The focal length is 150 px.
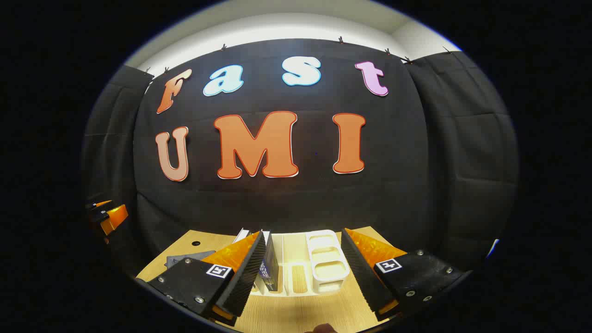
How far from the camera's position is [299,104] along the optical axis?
1.833 ft

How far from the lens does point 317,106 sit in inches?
22.26

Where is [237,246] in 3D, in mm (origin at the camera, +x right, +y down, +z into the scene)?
(-53, 77, 108)

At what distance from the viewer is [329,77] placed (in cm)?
54.0

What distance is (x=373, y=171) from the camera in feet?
2.125

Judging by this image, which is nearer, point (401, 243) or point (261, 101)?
point (261, 101)

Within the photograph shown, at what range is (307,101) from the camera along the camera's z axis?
55.7 cm

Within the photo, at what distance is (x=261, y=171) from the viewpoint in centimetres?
61.4

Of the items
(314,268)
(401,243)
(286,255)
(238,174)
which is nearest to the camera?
(314,268)

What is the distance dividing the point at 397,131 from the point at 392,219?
58.3cm

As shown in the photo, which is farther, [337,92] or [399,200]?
[399,200]

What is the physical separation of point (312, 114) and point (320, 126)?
0.067 metres

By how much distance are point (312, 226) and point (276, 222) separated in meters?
0.186

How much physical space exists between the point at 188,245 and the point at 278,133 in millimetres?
865

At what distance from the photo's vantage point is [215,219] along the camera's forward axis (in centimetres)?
68.9

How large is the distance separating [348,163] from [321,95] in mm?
357

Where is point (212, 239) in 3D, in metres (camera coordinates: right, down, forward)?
(-0.493, 0.459, 0.676)

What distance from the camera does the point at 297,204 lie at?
0.668 m

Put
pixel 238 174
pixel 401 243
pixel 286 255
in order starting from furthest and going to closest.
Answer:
pixel 401 243 → pixel 238 174 → pixel 286 255

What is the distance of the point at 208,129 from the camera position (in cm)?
55.2

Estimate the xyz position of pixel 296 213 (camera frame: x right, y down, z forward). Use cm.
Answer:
(-0.1, 23.4, 68.2)

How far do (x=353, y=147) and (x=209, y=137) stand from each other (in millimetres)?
636
